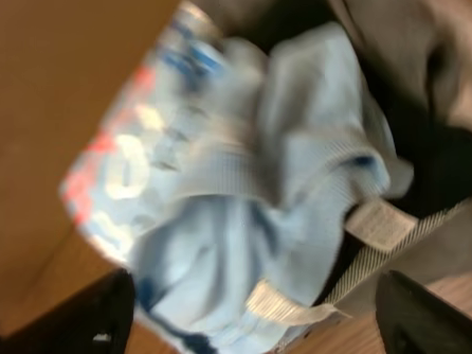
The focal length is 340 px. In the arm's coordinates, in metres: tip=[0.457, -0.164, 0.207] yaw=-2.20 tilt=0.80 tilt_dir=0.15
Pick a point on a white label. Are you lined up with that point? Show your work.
White label: pixel (380, 225)
Spot straight below the gripper: (377, 244)
Gap right in the picture ≈ 0.003 m
Gap up in the picture ≈ 0.011 m
Picture right, in the arm's axes = (cos(yaw), sin(yaw)) = (cos(-2.20), sin(-2.20)) = (-0.589, -0.808)
Picture up, in the arm's axes = (-sin(yaw), cos(yaw)) = (0.808, -0.589)
Move = gap right × picture right + gap up × picture up = 0.003 × (-0.589, -0.808) + 0.011 × (0.808, -0.589) = (0.007, -0.009) m
New position = tip + move = (0.457, -0.164) + (0.007, -0.009) = (0.464, -0.173) m
Distance to move = √(0.007² + (-0.009)²) = 0.011 m
Lined up (within 0.02 m)? 0.011 < 0.02, so yes
